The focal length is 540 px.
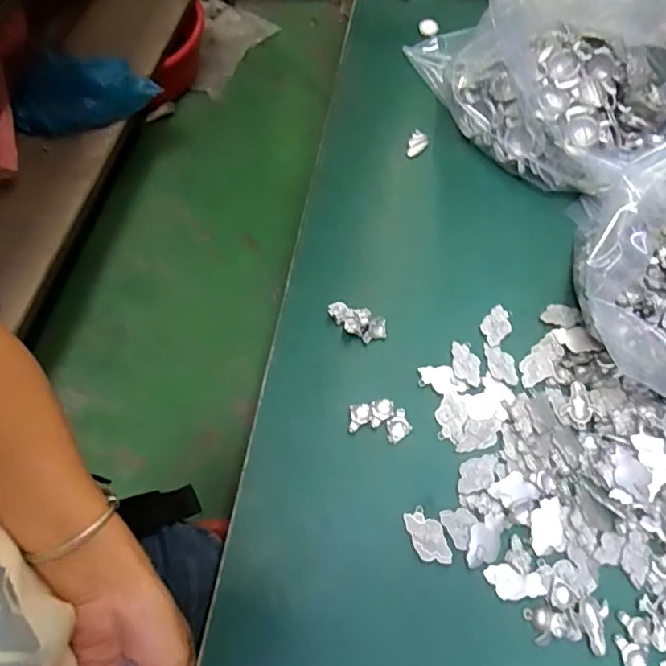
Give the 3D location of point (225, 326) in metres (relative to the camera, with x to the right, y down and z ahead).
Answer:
(-0.240, -0.018, 1.219)

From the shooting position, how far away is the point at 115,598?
350 millimetres

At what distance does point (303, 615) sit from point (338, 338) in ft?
0.634

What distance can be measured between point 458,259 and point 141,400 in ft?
2.781

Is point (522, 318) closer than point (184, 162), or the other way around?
point (522, 318)

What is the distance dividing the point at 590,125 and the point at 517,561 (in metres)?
0.359

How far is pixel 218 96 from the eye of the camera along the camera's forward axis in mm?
1437

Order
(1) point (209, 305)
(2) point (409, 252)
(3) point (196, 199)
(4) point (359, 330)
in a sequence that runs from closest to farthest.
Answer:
(4) point (359, 330) < (2) point (409, 252) < (1) point (209, 305) < (3) point (196, 199)

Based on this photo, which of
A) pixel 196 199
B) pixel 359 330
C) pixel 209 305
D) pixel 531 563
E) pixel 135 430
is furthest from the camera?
pixel 196 199

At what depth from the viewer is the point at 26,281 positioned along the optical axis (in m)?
1.164

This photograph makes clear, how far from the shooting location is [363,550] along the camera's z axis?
1.227ft

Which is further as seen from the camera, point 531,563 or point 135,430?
point 135,430

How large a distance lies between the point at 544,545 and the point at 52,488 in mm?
320

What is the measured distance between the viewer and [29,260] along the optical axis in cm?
115.4

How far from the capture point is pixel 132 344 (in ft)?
3.909

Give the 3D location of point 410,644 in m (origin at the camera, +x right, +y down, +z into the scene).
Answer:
(0.049, 0.192, 0.344)

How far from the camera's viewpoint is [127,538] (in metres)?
0.364

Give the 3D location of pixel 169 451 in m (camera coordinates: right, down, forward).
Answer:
(-0.310, 0.223, 1.052)

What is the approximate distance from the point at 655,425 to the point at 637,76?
32.2 centimetres

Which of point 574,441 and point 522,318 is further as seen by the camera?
point 522,318

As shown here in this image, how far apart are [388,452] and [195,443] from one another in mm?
742

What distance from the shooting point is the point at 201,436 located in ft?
3.506

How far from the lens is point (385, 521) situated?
0.376 meters
